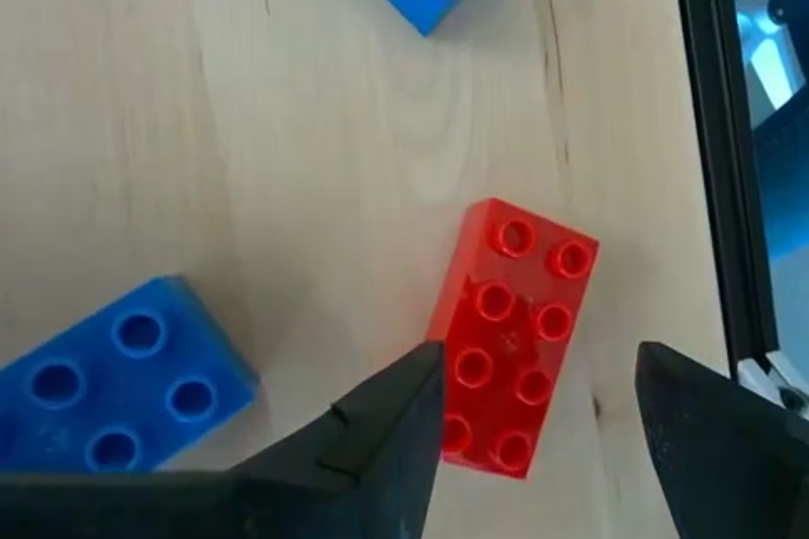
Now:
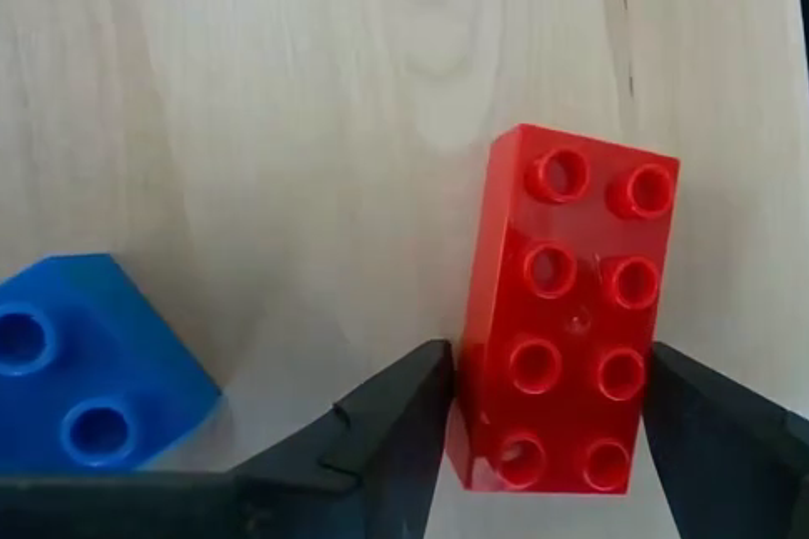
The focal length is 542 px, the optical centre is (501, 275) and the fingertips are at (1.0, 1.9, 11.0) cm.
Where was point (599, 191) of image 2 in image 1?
[539, 252]
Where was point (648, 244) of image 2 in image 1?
[568, 295]
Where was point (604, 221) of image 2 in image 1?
[540, 273]
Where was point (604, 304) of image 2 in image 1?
[530, 334]
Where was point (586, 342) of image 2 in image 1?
[514, 360]
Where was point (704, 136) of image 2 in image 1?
[623, 202]
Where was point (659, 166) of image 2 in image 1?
[582, 243]
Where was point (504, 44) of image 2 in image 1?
[473, 129]
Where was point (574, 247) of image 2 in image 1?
[516, 288]
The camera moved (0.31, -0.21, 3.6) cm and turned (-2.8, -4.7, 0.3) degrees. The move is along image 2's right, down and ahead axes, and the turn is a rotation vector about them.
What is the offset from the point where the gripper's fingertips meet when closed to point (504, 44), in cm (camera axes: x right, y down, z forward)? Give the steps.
Same point in image 1: (473, 129)
Lens distortion: small
Without the rotation = (473, 129) rotated by (2.8, 4.7, -0.3) degrees = (517, 100)
Shift in y = 100 − 44 = 56 px
Pixels from centre = 100 − 275 = -175 px
Depth = (focal length × move down − pixels from centre × move ahead) / shift = (542 × (-0.21) − (-175) × 3.6) / 56 = (-113.82 − (-630)) / 56 = 516.18 / 56 = 9.2 cm
Right of the camera = (x − centre x) × depth / focal length = (504 − 501) × 9.2 / 542 = 0.1 cm
Down from the camera = (y − centre y) × depth / focal length = (44 − 275) × 9.2 / 542 = -3.9 cm
From the fingertips = (right, down, depth) − fingertips = (0.1, -3.9, 9.2) − (1.0, 1.9, 11.0) = (-0.9, -5.8, -1.8) cm
If I closed now, would that point be between the fingertips? no
